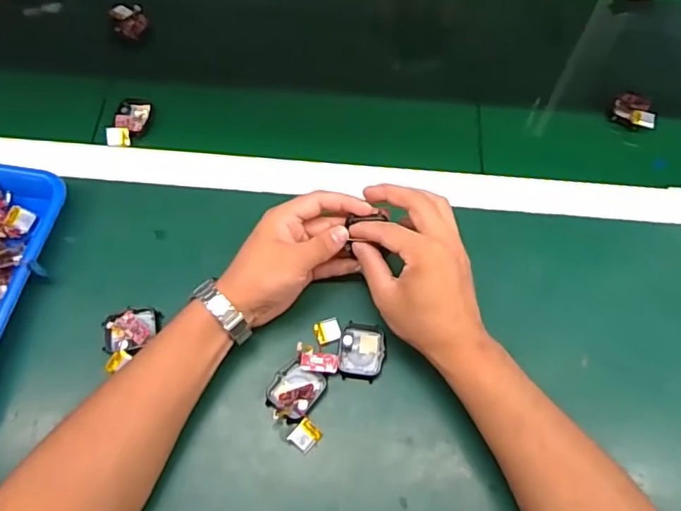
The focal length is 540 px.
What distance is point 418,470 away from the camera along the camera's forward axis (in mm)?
417

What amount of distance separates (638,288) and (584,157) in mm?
192

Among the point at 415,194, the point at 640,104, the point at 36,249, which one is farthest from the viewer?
the point at 640,104

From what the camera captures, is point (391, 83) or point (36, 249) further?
point (391, 83)

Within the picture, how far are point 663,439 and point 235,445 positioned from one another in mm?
338

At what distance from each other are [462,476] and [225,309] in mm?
221

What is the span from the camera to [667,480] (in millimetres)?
413

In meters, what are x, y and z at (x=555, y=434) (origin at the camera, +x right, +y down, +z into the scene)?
(0.147, 0.122, 0.370)

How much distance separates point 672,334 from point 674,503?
0.135 meters

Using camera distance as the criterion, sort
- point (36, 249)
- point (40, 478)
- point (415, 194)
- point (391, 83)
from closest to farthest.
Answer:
1. point (40, 478)
2. point (415, 194)
3. point (36, 249)
4. point (391, 83)

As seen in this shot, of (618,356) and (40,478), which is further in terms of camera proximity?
(618,356)

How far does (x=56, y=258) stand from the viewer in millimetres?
482

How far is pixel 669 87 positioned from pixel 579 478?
0.686 metres

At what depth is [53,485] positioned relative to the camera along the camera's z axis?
348 mm

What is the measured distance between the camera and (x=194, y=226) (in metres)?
0.521

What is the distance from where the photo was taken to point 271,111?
2.056 feet

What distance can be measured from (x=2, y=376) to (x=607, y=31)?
2.989 feet

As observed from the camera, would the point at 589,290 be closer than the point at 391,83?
Yes

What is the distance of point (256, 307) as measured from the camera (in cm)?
42.4

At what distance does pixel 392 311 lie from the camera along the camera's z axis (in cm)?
40.8

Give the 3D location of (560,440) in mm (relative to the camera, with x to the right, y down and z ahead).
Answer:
(149, 125, 368)

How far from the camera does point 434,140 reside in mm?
617

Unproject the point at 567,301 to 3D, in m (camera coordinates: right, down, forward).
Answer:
(0.202, 0.041, 0.483)
